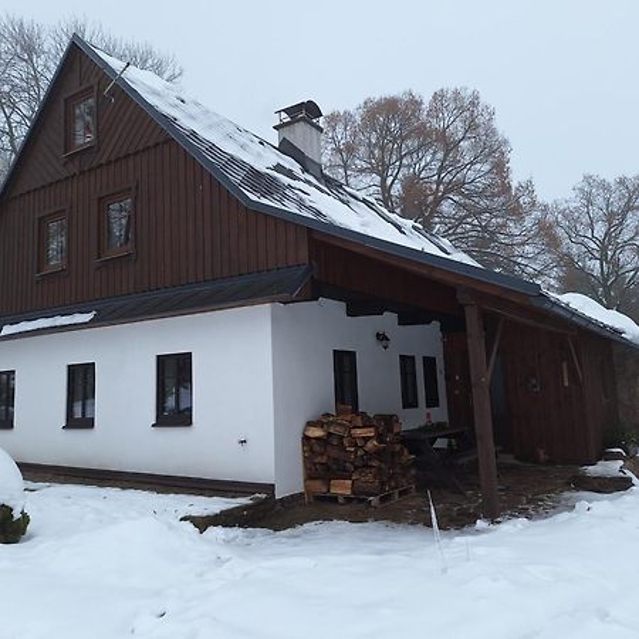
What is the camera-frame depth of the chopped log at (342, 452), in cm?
837.9
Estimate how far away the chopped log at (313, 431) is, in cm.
842.2
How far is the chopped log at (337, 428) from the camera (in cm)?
835.9
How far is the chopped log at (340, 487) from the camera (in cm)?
824.2
